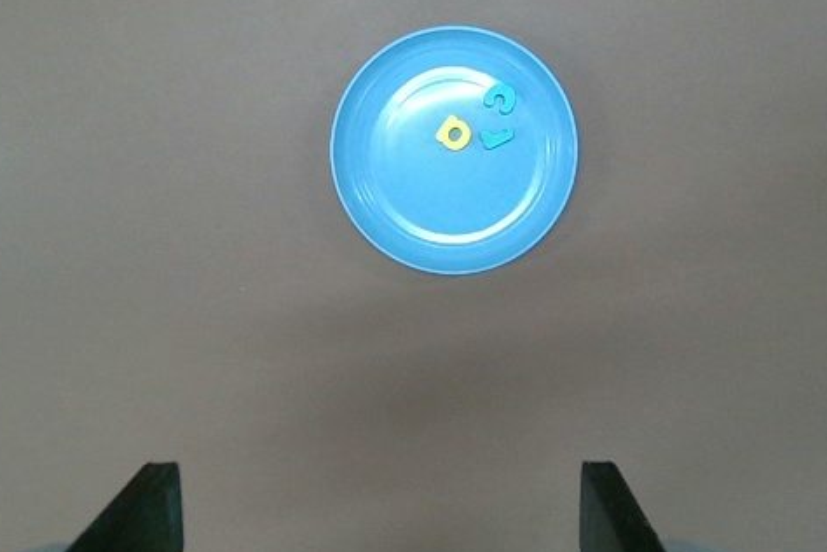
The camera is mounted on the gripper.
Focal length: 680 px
**How wide is the blue plate @ <452, 133>, so I know how far to open the claw?
A. 38.1 centimeters
B. 19.6 centimeters**
B. 19.6 centimeters

**What is the depth value of the blue plate @ <452, 133>?
A. 55.6 centimeters
B. 160.4 centimeters
C. 272.6 centimeters
D. 94.4 centimeters**
A. 55.6 centimeters

